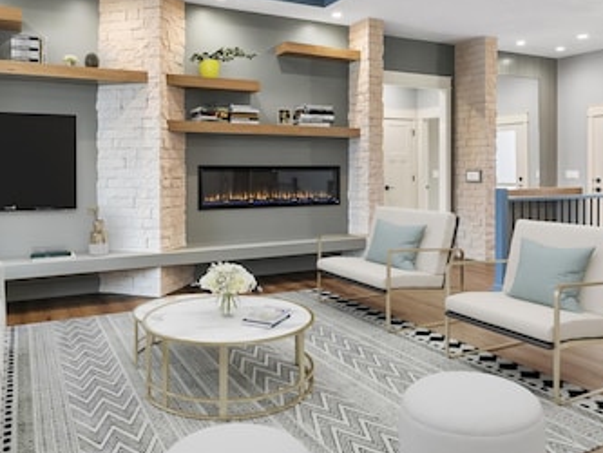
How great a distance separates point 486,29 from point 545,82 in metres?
2.23

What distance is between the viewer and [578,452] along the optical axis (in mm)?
2458

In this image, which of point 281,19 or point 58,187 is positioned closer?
point 58,187

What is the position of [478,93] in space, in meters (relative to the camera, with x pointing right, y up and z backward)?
(2.24, 1.71, -6.77)

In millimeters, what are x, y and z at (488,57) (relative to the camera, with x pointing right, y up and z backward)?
(2338, 2149, -6674)

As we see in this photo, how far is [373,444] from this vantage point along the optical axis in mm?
2500

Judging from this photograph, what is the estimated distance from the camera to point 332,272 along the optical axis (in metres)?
4.62

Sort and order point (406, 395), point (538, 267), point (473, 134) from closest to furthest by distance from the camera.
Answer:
1. point (406, 395)
2. point (538, 267)
3. point (473, 134)

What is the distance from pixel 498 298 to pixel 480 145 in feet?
12.4

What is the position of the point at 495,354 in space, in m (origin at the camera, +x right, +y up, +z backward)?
(1.24, -0.80, -3.62)

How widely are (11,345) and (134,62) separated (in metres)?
2.67

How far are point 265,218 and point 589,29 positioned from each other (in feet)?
14.9

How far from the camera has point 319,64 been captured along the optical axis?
19.9 ft

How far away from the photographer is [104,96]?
4.98 meters

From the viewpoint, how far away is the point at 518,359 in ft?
11.6

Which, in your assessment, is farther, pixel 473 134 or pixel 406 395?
pixel 473 134

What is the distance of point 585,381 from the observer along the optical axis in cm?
322

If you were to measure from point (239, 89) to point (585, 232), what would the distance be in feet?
11.1

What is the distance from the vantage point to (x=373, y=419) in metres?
2.73

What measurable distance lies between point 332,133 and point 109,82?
238cm

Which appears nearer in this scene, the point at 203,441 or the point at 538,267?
the point at 203,441

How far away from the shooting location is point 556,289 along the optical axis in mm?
2996

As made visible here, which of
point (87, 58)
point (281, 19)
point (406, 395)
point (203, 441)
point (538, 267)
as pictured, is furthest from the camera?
point (281, 19)
